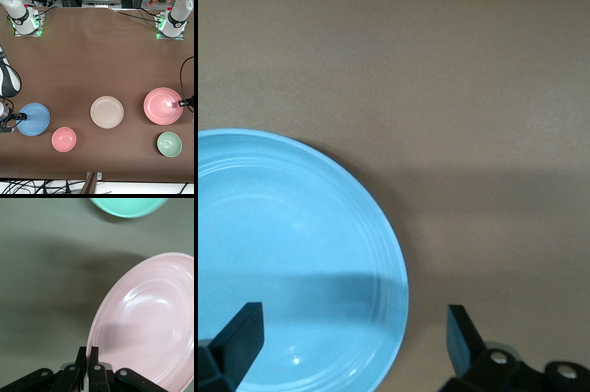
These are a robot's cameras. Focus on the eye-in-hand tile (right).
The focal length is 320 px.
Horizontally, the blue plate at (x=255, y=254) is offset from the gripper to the left.
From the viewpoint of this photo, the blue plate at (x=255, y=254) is eight inches away.
